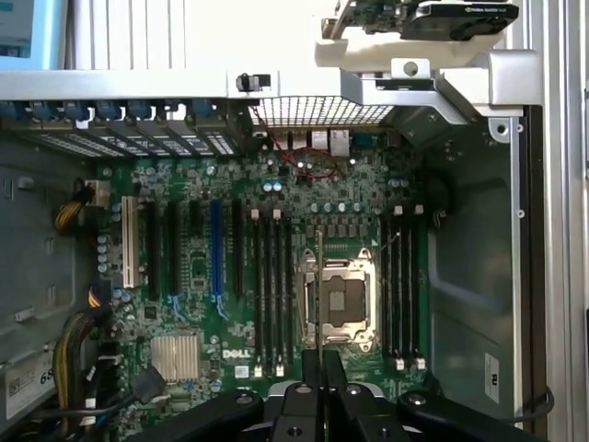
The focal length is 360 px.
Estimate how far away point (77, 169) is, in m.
0.333
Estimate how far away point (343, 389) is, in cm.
10.9
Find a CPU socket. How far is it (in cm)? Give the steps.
Position in the image: (344, 306)
Opposite edges: (337, 259), (337, 343)
Apparent size = 343 - 259 = 84 px
Actual size: about 8.3 cm
Distance = focal length * actual size / apparent size = 360 * 8.3 / 84 = 35.6 cm
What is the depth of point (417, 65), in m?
0.224
